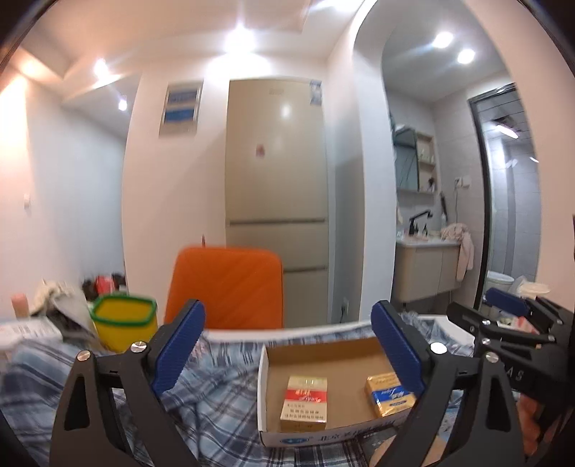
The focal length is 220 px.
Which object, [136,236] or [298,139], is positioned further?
[136,236]

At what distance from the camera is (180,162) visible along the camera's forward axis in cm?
142.4

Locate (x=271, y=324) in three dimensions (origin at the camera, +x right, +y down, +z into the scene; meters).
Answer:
(-0.035, 0.202, 0.497)

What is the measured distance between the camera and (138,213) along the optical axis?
4.612ft

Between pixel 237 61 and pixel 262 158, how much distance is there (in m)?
1.209

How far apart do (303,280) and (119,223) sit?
2988 millimetres

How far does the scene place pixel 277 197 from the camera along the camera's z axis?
1063 mm

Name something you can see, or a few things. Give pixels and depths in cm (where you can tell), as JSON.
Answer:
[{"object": "fridge", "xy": [277, 180], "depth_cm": 105.5}, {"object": "red-and-gold pack", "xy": [304, 402], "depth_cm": 22.6}, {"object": "shallow cardboard box", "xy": [264, 388]}, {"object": "blue plaid cloth", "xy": [201, 402], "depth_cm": 22.9}, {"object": "gold-and-blue pack", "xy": [390, 395], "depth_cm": 22.0}]

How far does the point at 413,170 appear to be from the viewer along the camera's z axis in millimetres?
1705

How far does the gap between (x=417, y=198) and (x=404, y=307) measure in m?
0.996

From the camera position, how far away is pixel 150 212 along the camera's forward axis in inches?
56.00

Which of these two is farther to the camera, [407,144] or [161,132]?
[407,144]

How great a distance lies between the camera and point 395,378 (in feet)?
0.833

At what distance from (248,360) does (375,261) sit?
3.619 feet

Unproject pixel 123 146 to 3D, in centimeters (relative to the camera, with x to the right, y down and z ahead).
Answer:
(-253.9, -145.8, 251.5)

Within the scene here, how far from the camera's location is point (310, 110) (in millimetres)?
1046

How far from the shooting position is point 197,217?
1.484m

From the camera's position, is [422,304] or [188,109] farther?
[422,304]
